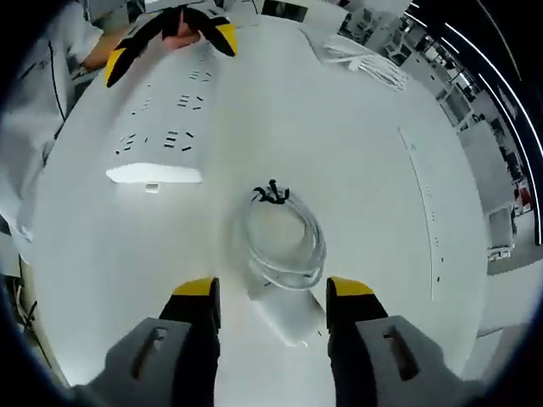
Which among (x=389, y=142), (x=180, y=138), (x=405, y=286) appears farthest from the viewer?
(x=389, y=142)

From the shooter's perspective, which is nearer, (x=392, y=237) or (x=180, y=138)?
(x=180, y=138)

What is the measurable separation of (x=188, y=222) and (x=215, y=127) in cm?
9.5

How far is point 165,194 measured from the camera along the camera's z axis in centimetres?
13.5

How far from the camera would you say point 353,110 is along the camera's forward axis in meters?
0.223

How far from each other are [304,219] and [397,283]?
140 millimetres

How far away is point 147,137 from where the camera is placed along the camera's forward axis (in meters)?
0.113

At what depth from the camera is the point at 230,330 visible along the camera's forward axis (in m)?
0.115

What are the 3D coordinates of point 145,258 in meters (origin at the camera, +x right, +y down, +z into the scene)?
(-0.102, 0.044, 0.116)

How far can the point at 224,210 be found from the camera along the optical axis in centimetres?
14.3

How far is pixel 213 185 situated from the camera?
147 millimetres

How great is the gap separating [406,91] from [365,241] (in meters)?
0.499

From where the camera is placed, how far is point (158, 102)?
0.126m

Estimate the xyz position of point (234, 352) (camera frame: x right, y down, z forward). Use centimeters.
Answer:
(-3.1, 12.1, 10.9)

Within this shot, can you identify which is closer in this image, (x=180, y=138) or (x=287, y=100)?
(x=180, y=138)

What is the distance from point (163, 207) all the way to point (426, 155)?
419 millimetres

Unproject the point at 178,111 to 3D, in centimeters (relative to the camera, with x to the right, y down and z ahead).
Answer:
(-8.1, -8.0, 13.0)

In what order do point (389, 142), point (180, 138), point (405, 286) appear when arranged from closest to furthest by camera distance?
point (180, 138) → point (405, 286) → point (389, 142)

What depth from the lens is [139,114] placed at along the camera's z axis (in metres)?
0.119

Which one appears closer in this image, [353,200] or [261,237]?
[261,237]

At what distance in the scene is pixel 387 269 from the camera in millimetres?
159

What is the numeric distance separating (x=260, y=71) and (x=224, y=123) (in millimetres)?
116

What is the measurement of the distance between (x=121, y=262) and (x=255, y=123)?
18.5 cm
